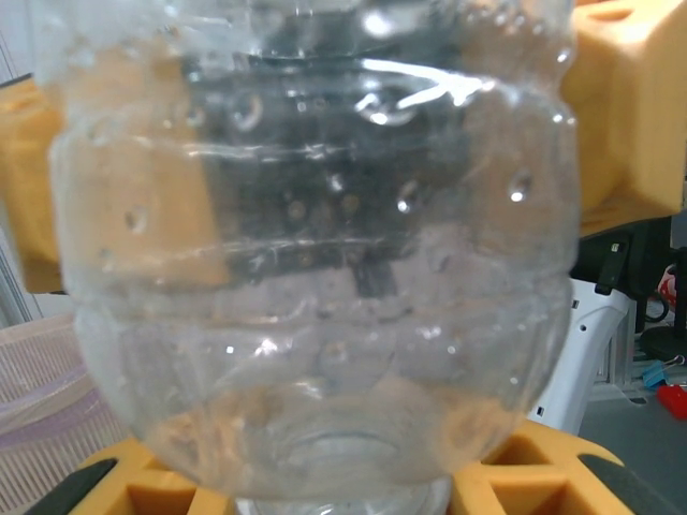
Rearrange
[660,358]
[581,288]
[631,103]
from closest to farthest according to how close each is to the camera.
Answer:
[631,103] → [581,288] → [660,358]

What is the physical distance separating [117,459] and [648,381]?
827mm

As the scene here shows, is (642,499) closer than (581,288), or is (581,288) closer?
(642,499)

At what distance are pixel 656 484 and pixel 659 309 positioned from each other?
1.333 feet

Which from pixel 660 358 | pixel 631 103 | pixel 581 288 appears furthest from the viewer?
pixel 660 358

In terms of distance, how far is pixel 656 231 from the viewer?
1.211 feet

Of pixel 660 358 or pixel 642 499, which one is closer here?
pixel 642 499

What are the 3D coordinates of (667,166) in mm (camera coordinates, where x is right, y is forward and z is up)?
(42, 53, 11)

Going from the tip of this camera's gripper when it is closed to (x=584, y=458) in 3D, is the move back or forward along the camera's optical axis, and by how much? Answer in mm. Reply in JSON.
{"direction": "back", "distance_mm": 34}

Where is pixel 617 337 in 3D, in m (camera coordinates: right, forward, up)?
(0.454, 0.675, -0.135)

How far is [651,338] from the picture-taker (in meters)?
0.741

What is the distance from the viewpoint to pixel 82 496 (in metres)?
0.056

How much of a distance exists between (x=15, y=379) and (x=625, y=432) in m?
0.867

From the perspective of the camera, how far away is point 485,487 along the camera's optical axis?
0.056 meters

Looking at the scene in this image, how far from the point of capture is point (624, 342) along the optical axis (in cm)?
67.2

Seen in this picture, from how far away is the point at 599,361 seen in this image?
38.8 centimetres

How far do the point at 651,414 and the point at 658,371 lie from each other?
8.9cm

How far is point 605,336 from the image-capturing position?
38.1 centimetres

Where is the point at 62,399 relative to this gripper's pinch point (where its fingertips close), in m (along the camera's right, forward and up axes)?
(-0.260, 0.294, -0.101)

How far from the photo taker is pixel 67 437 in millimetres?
399

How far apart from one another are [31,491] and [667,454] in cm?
75.0

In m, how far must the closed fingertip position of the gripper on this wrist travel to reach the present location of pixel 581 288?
0.364

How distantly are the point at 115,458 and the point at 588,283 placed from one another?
0.411m

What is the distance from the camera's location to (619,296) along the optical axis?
374 mm

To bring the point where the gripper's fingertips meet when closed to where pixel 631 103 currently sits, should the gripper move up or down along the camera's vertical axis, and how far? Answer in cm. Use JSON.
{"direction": "up", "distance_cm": 5.0}

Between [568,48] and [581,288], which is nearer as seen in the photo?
[568,48]

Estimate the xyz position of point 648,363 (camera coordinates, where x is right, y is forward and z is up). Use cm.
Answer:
(52.9, 70.7, -18.5)
